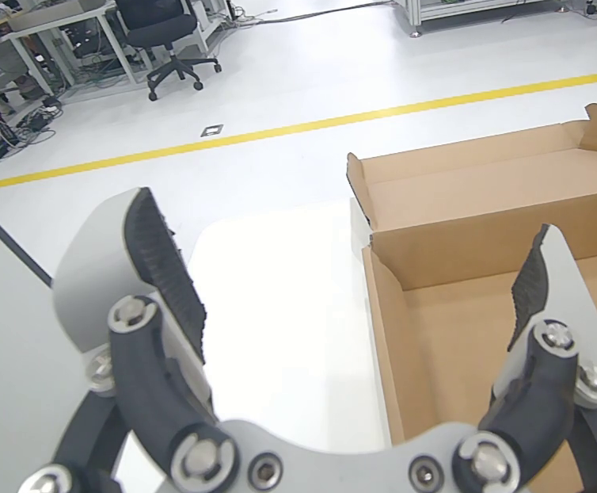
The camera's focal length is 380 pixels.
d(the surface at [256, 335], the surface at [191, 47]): 351 cm
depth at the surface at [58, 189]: 228 cm
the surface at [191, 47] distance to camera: 325 cm
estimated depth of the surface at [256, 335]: 39 cm
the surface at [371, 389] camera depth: 32 cm
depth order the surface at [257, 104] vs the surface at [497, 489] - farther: The surface at [257, 104]
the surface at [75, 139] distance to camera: 276 cm
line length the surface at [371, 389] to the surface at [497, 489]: 28 cm
